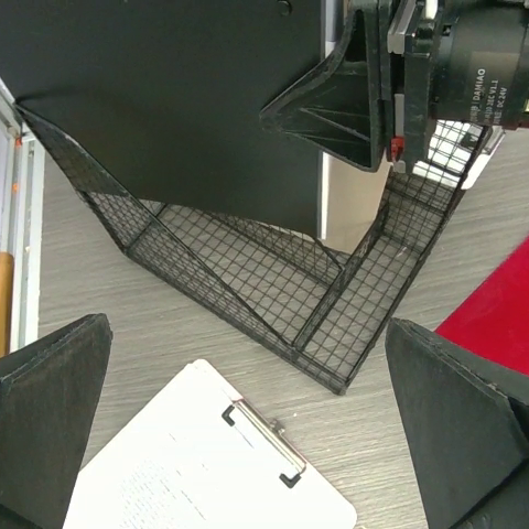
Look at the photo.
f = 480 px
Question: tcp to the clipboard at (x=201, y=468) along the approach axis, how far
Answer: 6.3 cm

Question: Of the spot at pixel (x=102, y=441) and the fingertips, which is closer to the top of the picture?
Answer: the fingertips

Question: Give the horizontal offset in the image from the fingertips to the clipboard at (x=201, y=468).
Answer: left 4.8 cm

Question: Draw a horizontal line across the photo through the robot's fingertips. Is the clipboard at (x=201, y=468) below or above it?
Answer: below

